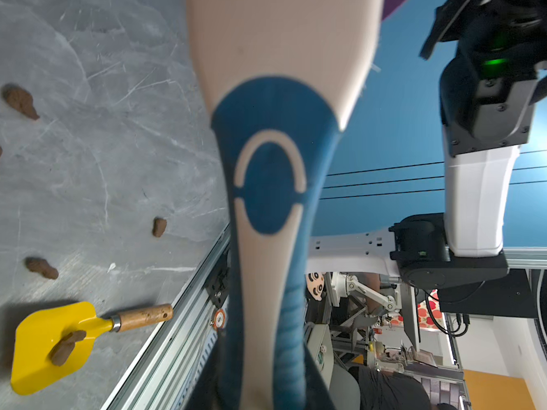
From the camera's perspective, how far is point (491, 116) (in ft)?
0.757

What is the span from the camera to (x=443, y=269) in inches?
15.25

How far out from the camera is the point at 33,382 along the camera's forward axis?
25.6 centimetres

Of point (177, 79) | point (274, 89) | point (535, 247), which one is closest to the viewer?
point (274, 89)

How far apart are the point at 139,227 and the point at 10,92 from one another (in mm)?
204

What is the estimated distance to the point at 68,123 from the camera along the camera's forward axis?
12.13 inches

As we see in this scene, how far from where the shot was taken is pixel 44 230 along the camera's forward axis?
284 mm

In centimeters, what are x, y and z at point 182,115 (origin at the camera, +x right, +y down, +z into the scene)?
(-16.6, -15.3, 49.1)

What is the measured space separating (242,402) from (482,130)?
0.904 ft

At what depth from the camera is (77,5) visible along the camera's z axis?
0.322 m

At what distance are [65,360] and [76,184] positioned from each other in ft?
0.588

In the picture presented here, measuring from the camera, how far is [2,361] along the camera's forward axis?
0.250 metres

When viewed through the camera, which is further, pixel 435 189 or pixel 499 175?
pixel 435 189

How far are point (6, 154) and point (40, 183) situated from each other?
1.49 inches

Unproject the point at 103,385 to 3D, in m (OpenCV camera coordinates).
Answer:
(-0.211, 0.208, 0.340)

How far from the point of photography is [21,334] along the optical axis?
24.9 cm

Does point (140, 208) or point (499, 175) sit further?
point (140, 208)

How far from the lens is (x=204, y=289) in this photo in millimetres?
531

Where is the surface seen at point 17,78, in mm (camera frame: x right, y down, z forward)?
(-260, -120, 265)

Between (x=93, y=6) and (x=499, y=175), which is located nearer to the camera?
(x=499, y=175)

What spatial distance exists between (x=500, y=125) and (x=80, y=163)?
42.8cm

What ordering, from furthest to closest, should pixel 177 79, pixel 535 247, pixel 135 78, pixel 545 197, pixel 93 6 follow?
1. pixel 535 247
2. pixel 545 197
3. pixel 177 79
4. pixel 135 78
5. pixel 93 6

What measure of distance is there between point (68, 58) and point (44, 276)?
0.765ft
